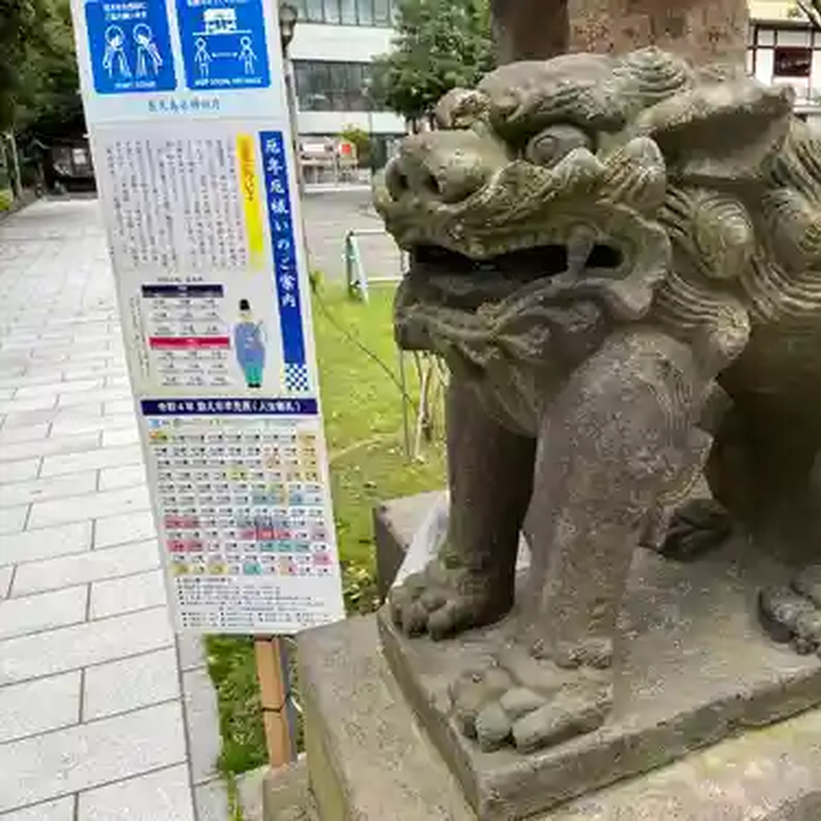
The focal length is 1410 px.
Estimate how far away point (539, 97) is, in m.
1.468
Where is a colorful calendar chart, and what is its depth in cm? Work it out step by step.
Location: (244, 511)
Edge pixels: (215, 399), (272, 631)
Apparent size = sqrt((272 - 215)^2 + (631 - 399)^2) = 239 px
Real size ≈ 36.0 cm
Depth = focal length * real size / apparent size = 1410 * 36.0 / 239 = 212.4 cm
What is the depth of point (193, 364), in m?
2.018
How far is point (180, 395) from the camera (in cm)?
203.7
